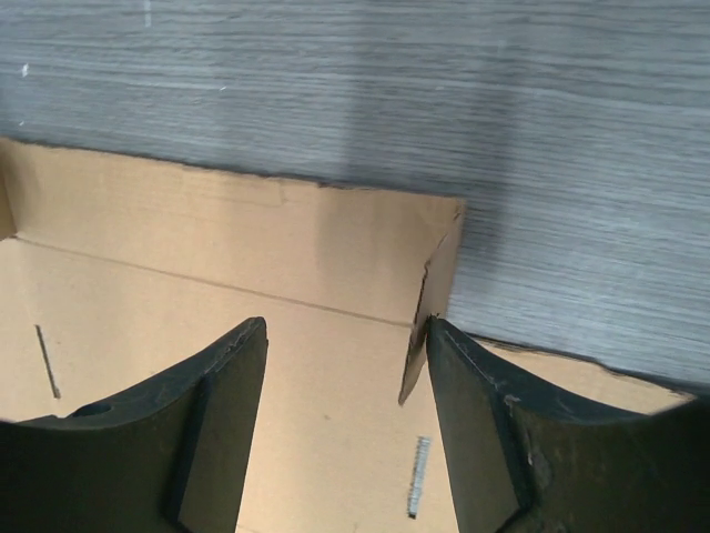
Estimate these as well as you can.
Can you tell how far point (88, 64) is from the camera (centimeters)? Roughly 20 centimeters
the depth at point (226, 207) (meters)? Roughly 0.20 meters
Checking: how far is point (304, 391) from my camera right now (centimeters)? Roughly 23 centimeters
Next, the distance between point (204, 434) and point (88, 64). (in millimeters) Roughly 194 millimeters
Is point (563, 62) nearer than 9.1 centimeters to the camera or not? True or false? False
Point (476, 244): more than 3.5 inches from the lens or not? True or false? True
